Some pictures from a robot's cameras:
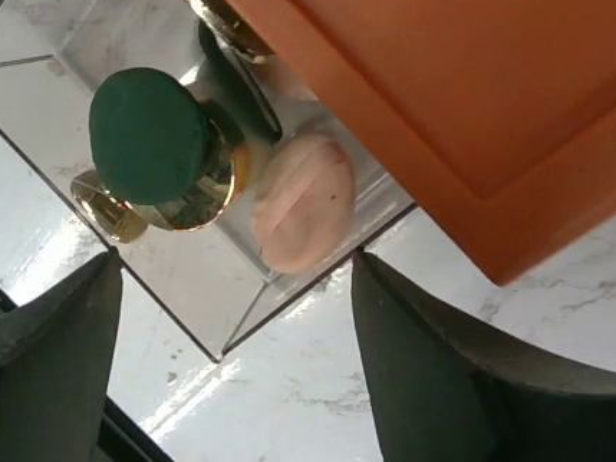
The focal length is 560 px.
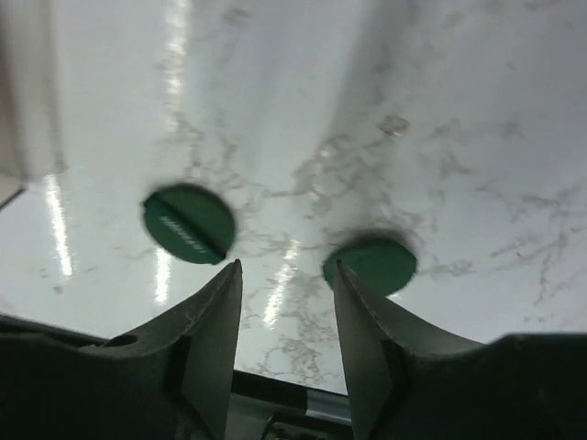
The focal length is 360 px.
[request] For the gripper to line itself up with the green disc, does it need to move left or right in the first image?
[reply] left
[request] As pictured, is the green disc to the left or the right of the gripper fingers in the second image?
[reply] left
